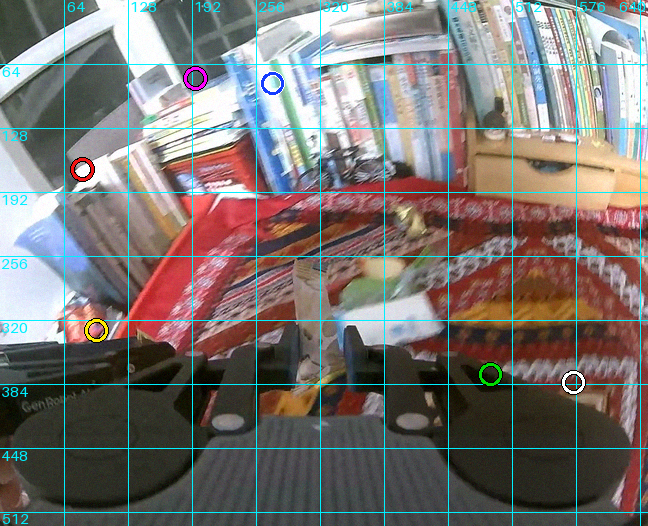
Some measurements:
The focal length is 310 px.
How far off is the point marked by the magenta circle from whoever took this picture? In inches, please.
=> 29.7 in
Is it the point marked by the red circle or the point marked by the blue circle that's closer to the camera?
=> the point marked by the blue circle
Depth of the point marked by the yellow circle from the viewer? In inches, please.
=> 16.1 in
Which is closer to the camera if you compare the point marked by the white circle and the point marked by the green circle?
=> the point marked by the green circle
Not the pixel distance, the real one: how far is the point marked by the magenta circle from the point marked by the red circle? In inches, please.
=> 17.7 in
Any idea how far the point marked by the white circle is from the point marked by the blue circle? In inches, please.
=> 22.1 in
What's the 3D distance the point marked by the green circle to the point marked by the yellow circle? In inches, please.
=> 21.2 in
